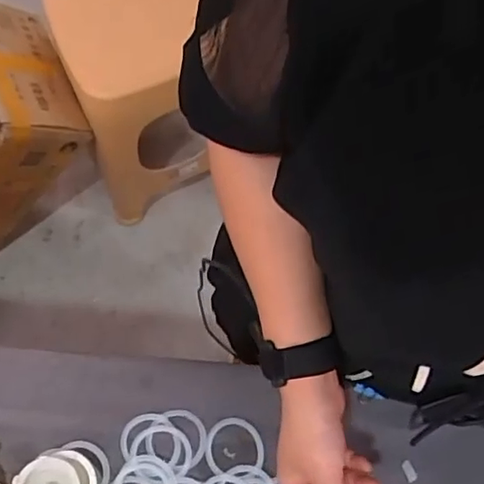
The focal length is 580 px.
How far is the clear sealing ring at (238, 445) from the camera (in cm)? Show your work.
Edges: (206, 446), (264, 446)
True size ≈ 5.6 cm
Size in pixels = 264 − 206 = 58 px
Depth = focal length × true size ÷ size in pixels = 580 × 5.6 ÷ 58 = 56.0 cm
